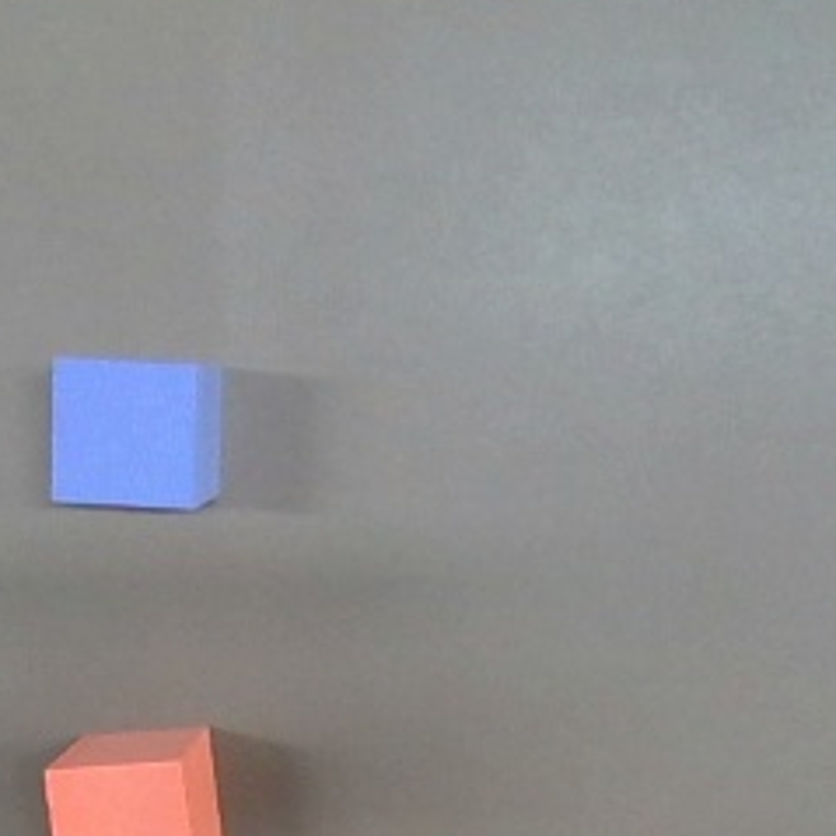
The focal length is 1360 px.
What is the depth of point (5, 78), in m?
0.590
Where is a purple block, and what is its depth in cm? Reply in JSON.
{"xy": [141, 431], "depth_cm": 55.5}
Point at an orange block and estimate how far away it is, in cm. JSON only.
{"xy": [134, 809], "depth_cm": 59.2}
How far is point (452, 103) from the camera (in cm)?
58.4
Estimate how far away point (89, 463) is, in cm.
55.8
